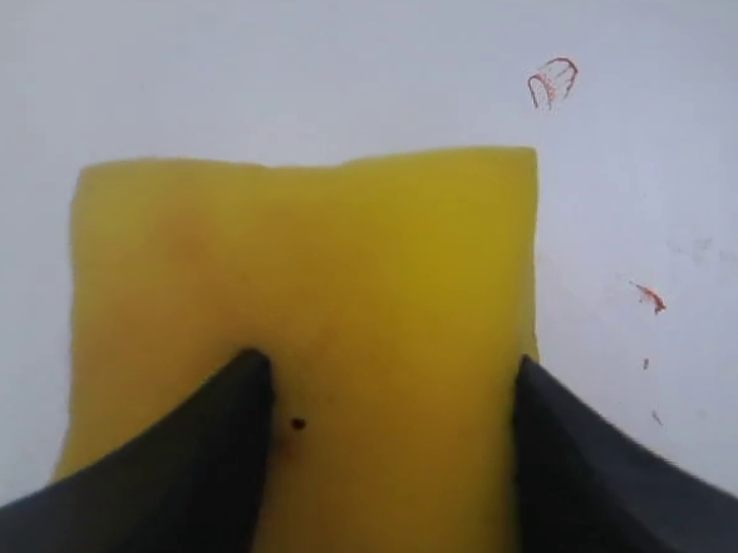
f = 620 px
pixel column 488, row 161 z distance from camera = 17.9 centimetres
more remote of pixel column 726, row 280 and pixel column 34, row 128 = Pixel column 34, row 128
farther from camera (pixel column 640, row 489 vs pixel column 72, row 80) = Pixel column 72, row 80
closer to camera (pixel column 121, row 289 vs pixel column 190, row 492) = Pixel column 190, row 492
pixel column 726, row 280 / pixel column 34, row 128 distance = 21.4 centimetres
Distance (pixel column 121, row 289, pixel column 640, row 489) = 10.4 centimetres
